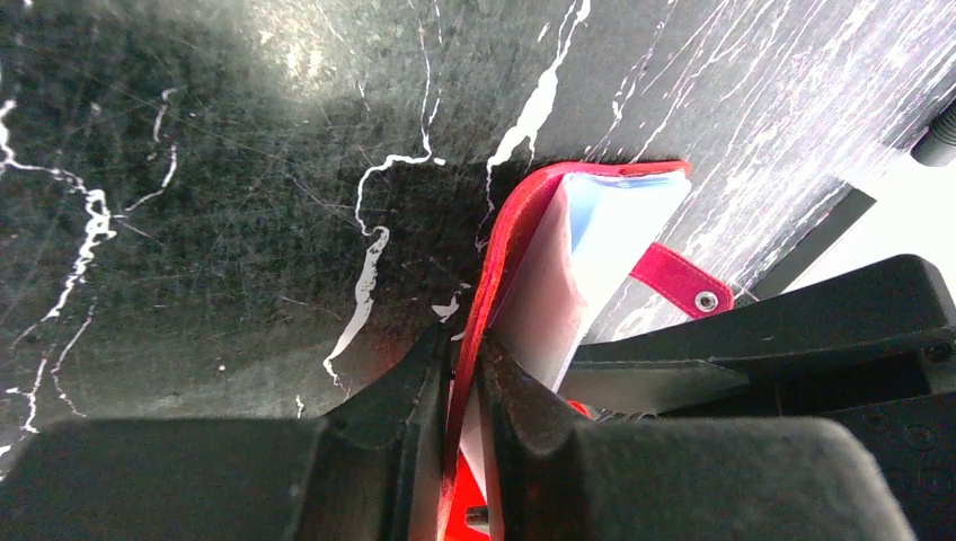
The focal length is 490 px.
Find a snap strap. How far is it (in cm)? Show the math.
Position in the image: (676, 282)
Opposite edges: (671, 303), (697, 267)
Size in the image = sqrt((697 - 671)^2 + (303 - 267)^2) = 44 px
Actual size ≈ 1.8 cm
Distance from the camera = focal length * actual size / size in the image = 490 * 1.8 / 44 = 20.0 cm
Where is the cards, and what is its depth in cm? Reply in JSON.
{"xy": [614, 220], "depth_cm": 15.5}
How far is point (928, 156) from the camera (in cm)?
57.7
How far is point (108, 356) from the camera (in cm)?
9.6
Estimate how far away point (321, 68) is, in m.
0.083
